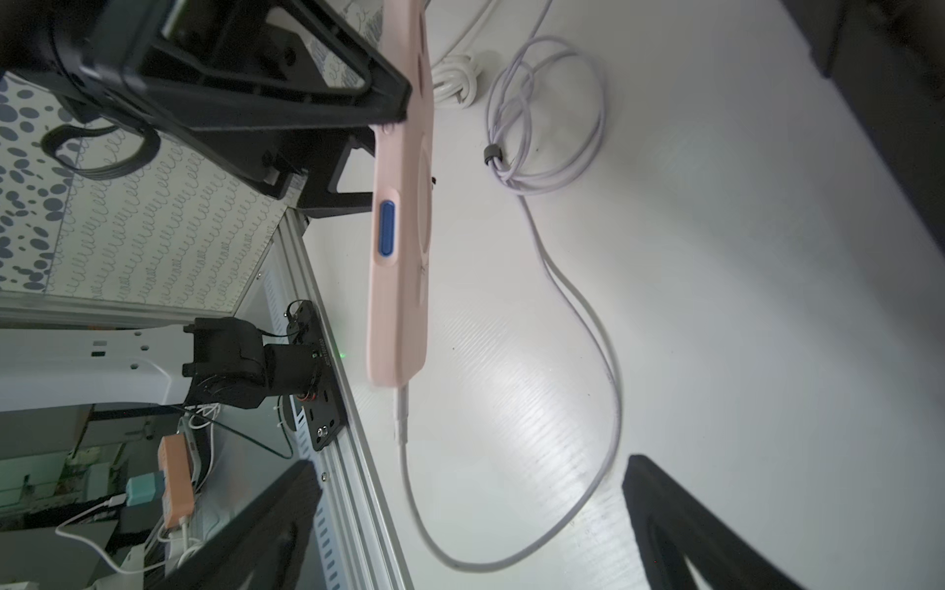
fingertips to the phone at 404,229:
0.082 meters.
